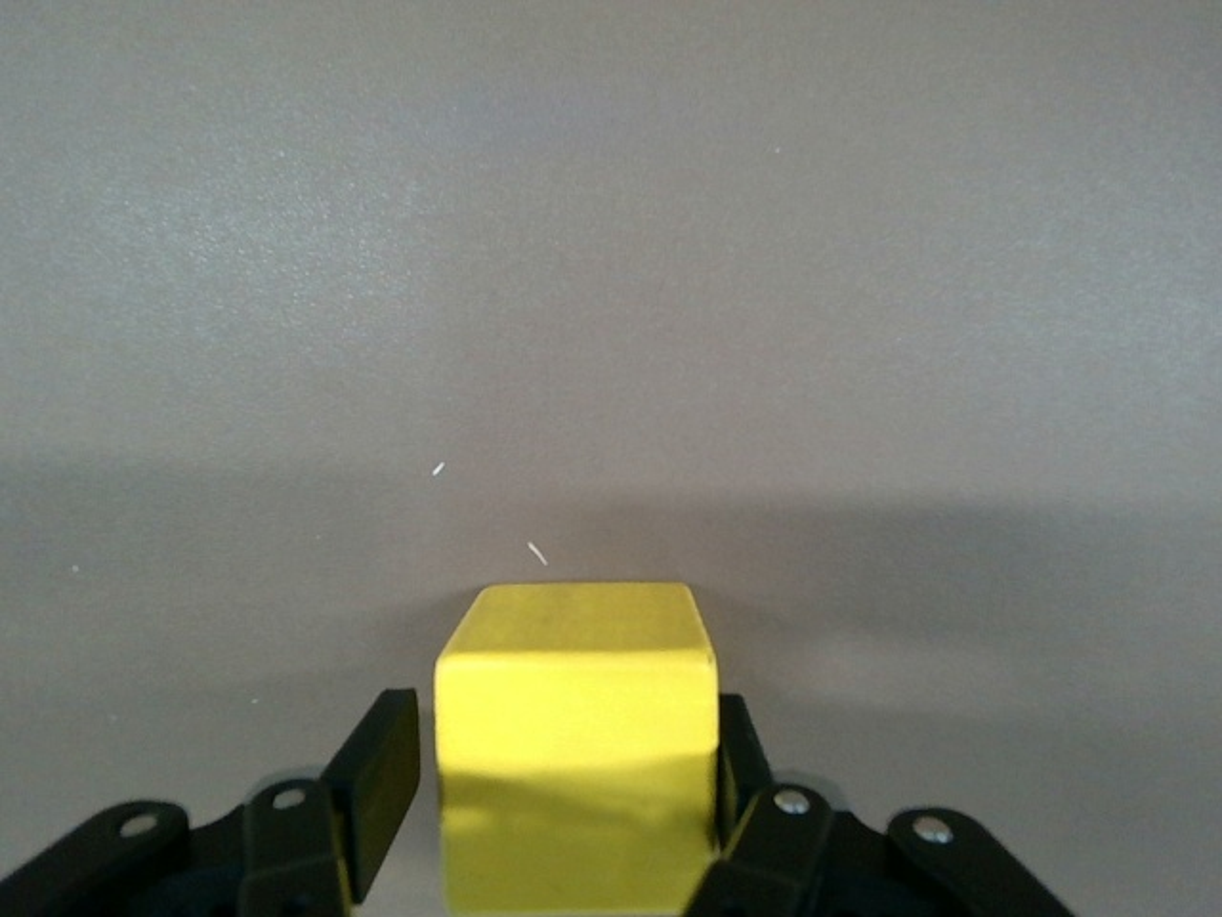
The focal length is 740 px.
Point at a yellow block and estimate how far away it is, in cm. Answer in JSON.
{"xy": [575, 686], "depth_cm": 12.8}
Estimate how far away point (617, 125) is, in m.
0.165
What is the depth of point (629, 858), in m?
0.130
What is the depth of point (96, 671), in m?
0.178
